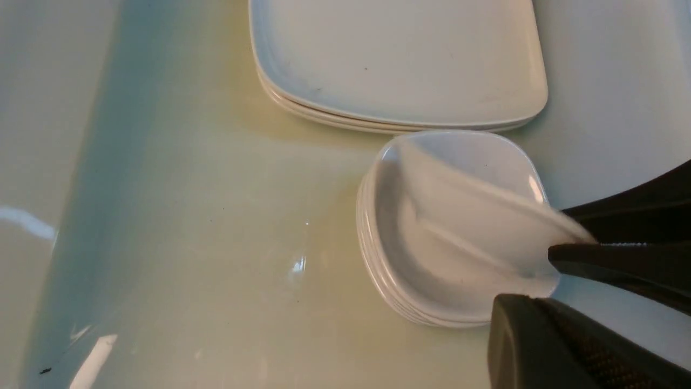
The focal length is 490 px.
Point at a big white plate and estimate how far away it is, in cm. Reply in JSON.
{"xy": [418, 62], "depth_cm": 38.6}
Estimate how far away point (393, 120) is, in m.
0.357
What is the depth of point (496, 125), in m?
0.380
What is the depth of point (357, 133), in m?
0.378
